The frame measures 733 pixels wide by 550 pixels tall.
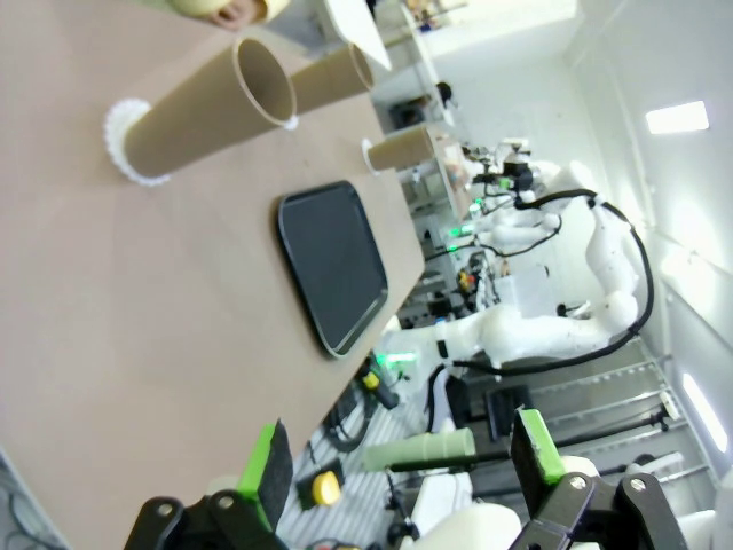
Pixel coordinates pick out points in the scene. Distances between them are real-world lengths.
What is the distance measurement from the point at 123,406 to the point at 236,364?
156 millimetres

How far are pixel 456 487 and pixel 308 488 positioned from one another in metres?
0.727

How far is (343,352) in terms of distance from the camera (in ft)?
2.111

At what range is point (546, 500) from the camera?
8.2 centimetres

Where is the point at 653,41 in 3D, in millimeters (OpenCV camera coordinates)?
(2517, -2100, 2598)

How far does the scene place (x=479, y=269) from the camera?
8.825 ft

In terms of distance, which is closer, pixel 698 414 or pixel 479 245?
pixel 479 245

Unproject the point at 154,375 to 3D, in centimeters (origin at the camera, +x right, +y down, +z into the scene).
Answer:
(-19.1, 8.5, 33.4)

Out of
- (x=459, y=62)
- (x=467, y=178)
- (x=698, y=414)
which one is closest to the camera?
(x=467, y=178)

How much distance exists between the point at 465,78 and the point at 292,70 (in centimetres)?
452.1

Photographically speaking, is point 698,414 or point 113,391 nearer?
point 113,391

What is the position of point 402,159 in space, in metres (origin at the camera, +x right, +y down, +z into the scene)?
(0.087, -0.297, 0.996)

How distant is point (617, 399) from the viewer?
3919 millimetres

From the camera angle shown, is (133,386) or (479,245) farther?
(479,245)

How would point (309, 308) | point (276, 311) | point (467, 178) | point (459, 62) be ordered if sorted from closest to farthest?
1. point (276, 311)
2. point (309, 308)
3. point (467, 178)
4. point (459, 62)

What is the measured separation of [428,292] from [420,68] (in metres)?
2.339

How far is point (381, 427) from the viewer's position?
1076 mm

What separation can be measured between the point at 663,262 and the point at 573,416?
1.941 meters

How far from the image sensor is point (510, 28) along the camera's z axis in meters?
3.408

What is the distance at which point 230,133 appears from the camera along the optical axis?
1.051 ft

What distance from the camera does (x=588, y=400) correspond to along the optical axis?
407.8 centimetres

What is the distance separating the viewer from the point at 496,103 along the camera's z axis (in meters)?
4.796

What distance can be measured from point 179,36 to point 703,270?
4.157 meters
